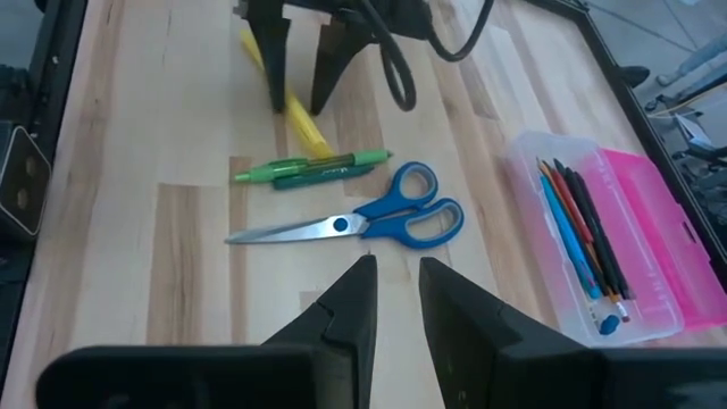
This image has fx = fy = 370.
1. Give the depth of point x=256, y=132 relative to the camera. [cm] Use a full sentence.
Point x=256, y=132 has a depth from the camera of 28.5 cm.
2. Give the depth of point x=585, y=26 relative to the camera. [cm] Use a full sentence.
Point x=585, y=26 has a depth from the camera of 67.9 cm.
3. Give the depth of point x=399, y=303 relative to the camera. [cm] Use a full sentence.
Point x=399, y=303 has a depth from the camera of 27.4 cm.
4. Give the depth of point x=502, y=224 relative to the camera. [cm] Use a full sentence.
Point x=502, y=224 has a depth from the camera of 36.1 cm.
